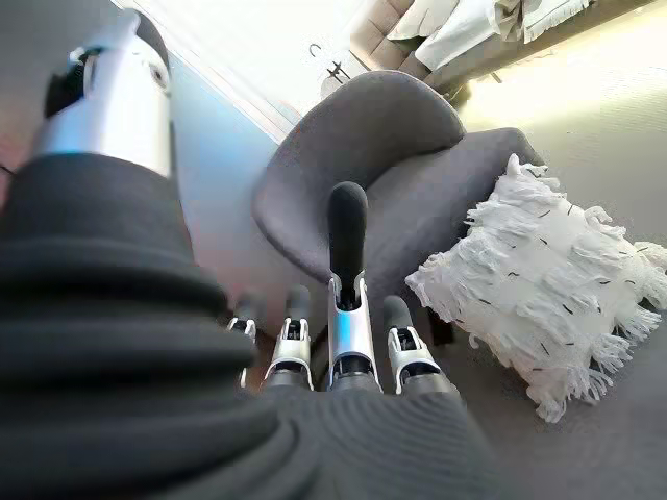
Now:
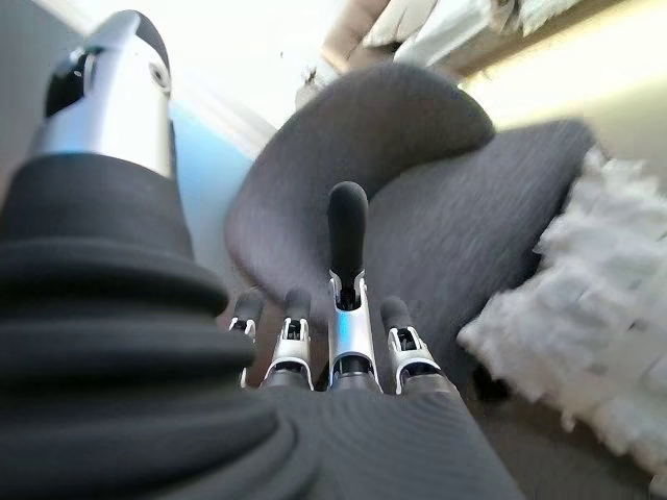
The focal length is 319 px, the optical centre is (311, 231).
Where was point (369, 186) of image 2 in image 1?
[371, 175]
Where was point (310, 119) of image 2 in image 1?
[325, 114]
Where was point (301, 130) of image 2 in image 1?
[318, 124]
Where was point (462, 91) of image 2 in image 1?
[443, 99]
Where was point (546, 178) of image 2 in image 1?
[482, 174]
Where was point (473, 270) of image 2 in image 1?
[423, 235]
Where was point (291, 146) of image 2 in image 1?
[309, 136]
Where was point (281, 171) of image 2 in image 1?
[300, 156]
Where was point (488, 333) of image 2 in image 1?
[426, 277]
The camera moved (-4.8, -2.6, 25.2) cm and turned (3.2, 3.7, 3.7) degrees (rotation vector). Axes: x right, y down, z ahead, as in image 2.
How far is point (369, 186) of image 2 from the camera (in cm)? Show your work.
In image 1: (371, 175)
Lens distortion: small
With the camera's turn undone = (371, 175) rotated by (-3.2, -3.7, -3.7) degrees = (346, 191)
Disparity in x = 346 - 369 = -23 px
Pixels from centre = 346 - 311 = 35 px
Depth = (focal length · move right - pixels from centre · move ahead) / disparity = (319 · (-4.8) - 35 · 25.2) / (-23) = (-1531.2 - 882) / (-23) = -2413.2 / (-23) = 104.9 cm
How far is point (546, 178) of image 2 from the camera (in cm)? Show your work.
In image 1: (482, 174)
Lens distortion: small
With the camera's turn undone = (482, 174) rotated by (-3.2, -3.7, -3.7) degrees = (452, 184)
Disparity in x = 452 - 546 = -94 px
Pixels from centre = 452 - 311 = 141 px
Depth = (focal length · move right - pixels from centre · move ahead) / disparity = (319 · (-4.8) - 141 · 25.2) / (-94) = (-1531.2 - 3553.2) / (-94) = -5084.4 / (-94) = 54.1 cm
